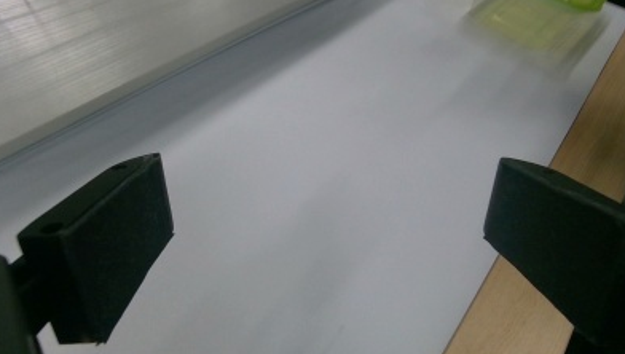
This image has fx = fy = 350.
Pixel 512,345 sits 188mm from the camera.
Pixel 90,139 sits 219mm from the camera.
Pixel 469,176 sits 240mm from the camera.
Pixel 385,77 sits 288mm from the camera.
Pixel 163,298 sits 169mm from the camera.
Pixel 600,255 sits 66mm from the camera.
